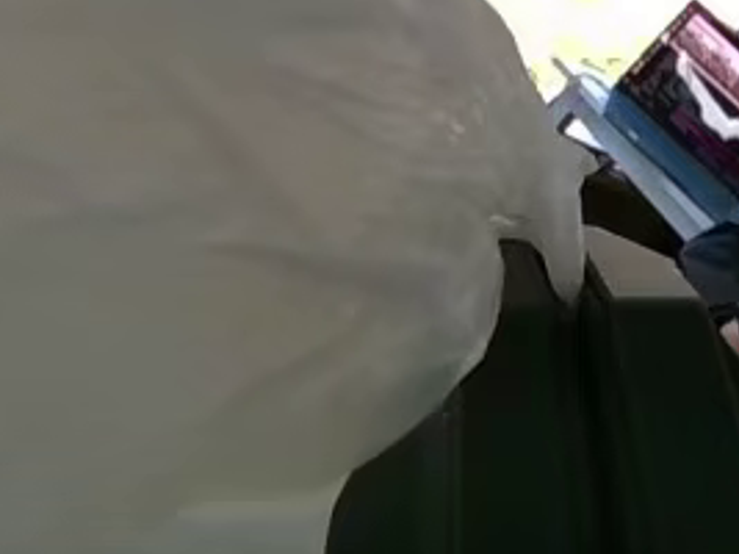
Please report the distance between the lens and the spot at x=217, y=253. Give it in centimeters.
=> The depth is 9.6 centimeters.
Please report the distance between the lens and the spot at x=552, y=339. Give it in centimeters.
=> The depth is 7.8 centimeters.
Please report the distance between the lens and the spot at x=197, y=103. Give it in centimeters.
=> The depth is 10.2 centimeters.
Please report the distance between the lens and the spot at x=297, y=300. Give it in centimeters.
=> The depth is 9.0 centimeters.
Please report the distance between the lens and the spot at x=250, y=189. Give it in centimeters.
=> The depth is 9.6 centimeters.
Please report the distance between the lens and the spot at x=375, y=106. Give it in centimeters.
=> The depth is 9.6 centimeters.
